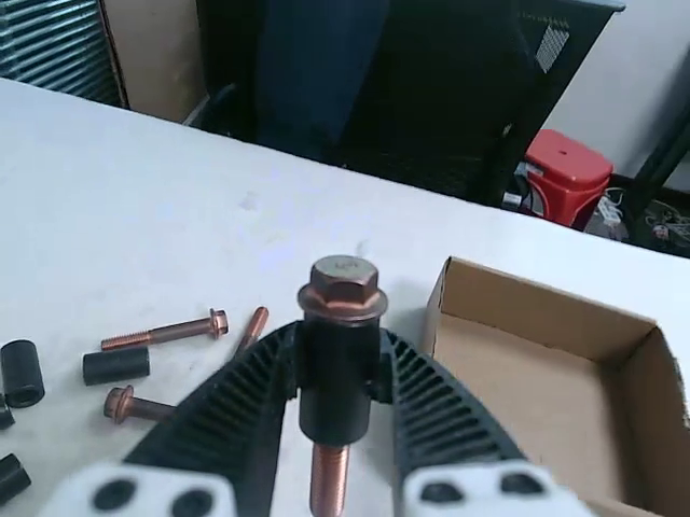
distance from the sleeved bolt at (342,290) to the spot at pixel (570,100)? about 166.4 cm
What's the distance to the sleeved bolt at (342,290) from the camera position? about 11.4 cm
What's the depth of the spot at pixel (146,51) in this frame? about 106.3 cm
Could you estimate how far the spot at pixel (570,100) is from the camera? about 154.4 cm
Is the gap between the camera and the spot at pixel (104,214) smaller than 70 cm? yes
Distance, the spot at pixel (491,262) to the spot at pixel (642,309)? about 13.1 cm
